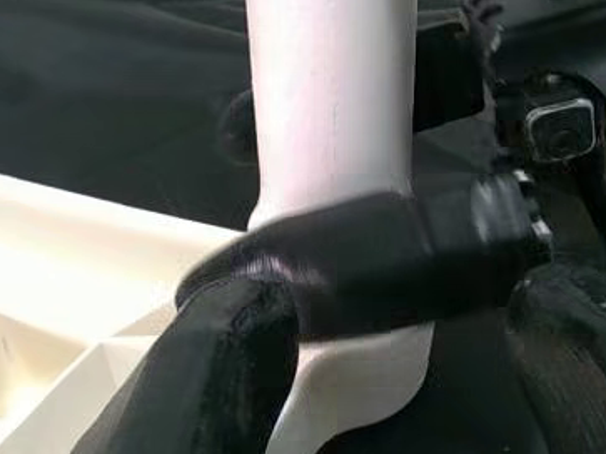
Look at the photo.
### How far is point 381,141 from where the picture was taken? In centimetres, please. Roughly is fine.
13 centimetres or so.

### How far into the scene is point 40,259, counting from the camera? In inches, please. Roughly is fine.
It's roughly 8 inches from the lens.

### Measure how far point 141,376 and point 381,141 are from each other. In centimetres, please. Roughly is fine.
It comes to 8 centimetres.

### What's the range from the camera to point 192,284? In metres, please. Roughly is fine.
About 0.11 metres from the camera.

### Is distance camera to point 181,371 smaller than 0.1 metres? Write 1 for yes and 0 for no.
1

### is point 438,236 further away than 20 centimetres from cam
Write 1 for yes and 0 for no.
0

